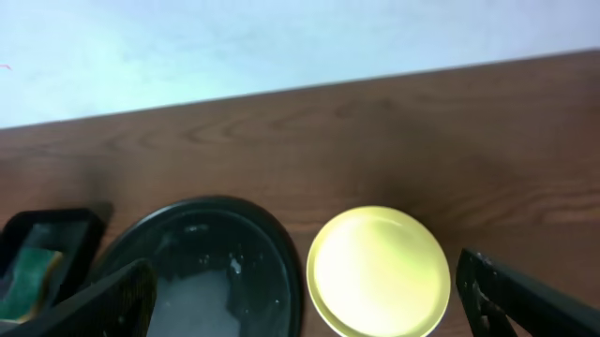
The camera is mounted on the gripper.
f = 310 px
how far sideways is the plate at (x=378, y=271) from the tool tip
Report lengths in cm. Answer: 11.2 to the right
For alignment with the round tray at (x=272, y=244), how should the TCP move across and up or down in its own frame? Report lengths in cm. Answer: 4.1 to the left / 23.7 down
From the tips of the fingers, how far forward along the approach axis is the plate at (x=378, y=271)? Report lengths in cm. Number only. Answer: 25.5
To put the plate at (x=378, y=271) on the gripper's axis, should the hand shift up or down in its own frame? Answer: down
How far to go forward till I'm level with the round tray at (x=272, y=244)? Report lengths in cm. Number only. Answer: 31.1
